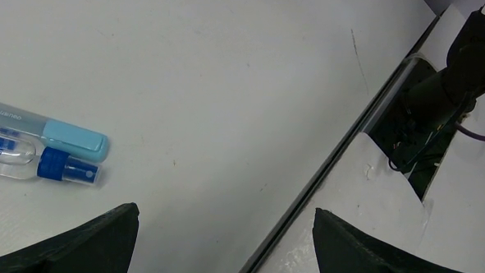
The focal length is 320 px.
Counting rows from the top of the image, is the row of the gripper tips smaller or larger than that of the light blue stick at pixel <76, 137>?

Larger.

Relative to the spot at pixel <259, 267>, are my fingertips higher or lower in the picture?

Higher.

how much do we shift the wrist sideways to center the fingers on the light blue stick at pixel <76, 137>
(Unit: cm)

Left 11.7 centimetres.

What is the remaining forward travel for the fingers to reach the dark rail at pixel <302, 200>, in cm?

11.5 centimetres.

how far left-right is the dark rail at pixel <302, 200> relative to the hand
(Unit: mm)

Right 74 millimetres.

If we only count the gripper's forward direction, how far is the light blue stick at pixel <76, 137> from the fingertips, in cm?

9.7 centimetres.

